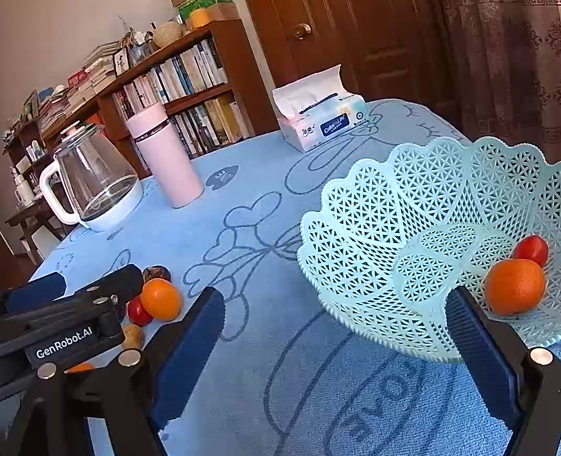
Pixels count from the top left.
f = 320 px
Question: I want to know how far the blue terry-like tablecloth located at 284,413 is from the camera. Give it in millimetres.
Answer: Its depth is about 175mm.

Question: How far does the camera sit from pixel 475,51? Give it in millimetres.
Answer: Approximately 686mm.

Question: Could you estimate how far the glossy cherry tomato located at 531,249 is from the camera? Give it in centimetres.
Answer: It's roughly 16.3cm from the lens.

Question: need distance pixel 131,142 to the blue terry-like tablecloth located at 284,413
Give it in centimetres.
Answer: My estimate is 170.0cm.

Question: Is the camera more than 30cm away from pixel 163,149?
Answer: yes

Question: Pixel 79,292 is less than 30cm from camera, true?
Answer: yes

